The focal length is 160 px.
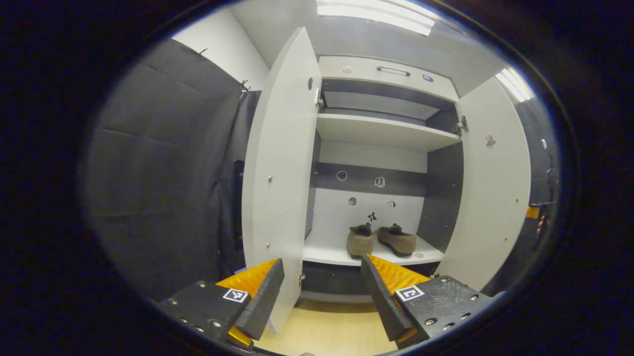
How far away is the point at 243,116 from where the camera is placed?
1.03m

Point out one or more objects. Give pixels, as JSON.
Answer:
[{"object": "white shoe cabinet", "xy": [381, 132]}]

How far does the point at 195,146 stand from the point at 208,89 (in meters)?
0.44

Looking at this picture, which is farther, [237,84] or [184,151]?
[237,84]

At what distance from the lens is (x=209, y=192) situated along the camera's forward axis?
33.17 inches

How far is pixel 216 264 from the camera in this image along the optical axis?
797mm

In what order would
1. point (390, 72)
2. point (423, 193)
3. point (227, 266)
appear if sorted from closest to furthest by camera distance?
1. point (390, 72)
2. point (423, 193)
3. point (227, 266)

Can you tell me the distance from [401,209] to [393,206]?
0.157ft

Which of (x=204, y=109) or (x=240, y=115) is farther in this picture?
(x=240, y=115)

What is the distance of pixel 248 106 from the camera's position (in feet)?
3.42

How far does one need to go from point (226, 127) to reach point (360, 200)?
1030 mm

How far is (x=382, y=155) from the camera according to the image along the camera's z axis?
25.02 inches

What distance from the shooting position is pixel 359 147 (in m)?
0.65

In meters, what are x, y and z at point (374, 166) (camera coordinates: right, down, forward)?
(0.245, -0.063, 0.638)

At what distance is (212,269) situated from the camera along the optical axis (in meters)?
0.74

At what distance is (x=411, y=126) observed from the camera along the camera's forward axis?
14.35 inches

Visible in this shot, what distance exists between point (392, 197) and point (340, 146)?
33.7cm

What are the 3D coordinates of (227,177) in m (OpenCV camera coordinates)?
(-0.609, -0.012, 0.958)
